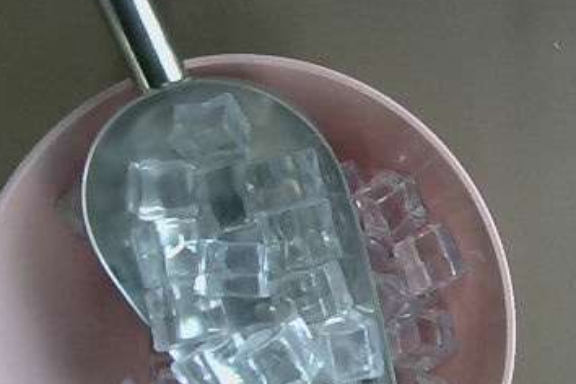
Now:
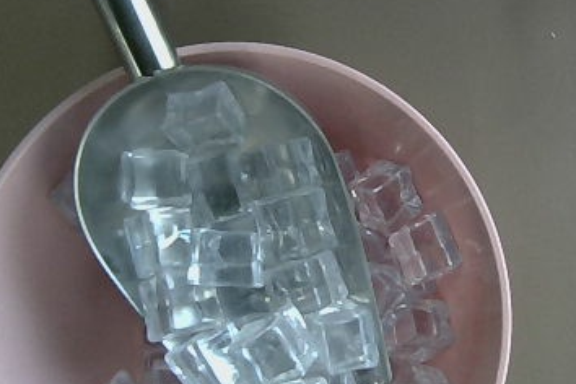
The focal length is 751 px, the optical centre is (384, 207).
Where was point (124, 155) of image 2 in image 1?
[131, 166]
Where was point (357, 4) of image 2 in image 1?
[361, 14]
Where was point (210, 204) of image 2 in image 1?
[216, 214]
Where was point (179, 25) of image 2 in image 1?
[185, 35]
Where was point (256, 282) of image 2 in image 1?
[262, 292]
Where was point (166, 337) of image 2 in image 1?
[173, 347]
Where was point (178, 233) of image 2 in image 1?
[184, 243]
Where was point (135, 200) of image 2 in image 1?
[142, 211]
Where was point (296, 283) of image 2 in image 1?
[302, 293]
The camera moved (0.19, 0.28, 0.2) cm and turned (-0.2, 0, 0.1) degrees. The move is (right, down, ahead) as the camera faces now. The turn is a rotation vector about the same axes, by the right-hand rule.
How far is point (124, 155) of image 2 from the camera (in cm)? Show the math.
Match in image 1: (131, 166)
Lens distortion: small
With the camera's turn undone = (131, 166) rotated by (0.2, 0, -0.1) degrees = (131, 164)
Parallax in y = 164 - 155 = 9 px, too small to triangulate
Depth by eye ≈ 27.4 cm
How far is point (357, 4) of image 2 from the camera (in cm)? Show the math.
Match in image 1: (361, 14)
Lens distortion: small
With the camera's turn undone = (361, 14) rotated by (0.2, 0, -0.1) degrees = (361, 11)
Parallax in y = 11 - 4 = 7 px, too small to triangulate
Depth by eye ≈ 37.1 cm
